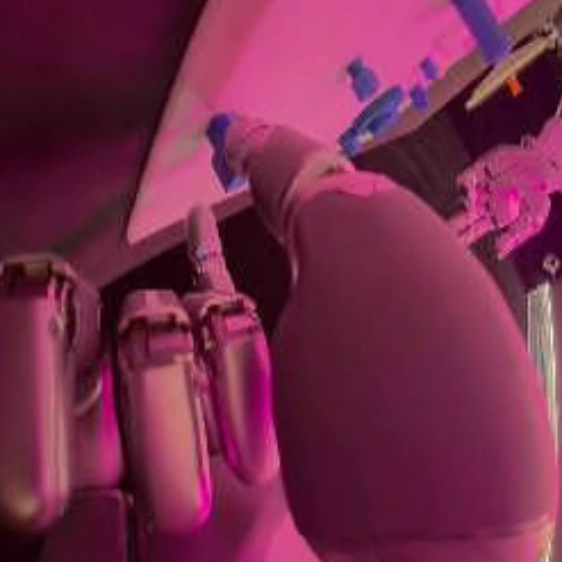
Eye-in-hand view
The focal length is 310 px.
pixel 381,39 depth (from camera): 12.6 cm
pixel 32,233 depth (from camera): 10.9 cm
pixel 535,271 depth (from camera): 237.6 cm
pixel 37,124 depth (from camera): 7.0 cm
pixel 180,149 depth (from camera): 12.9 cm
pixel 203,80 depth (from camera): 9.0 cm
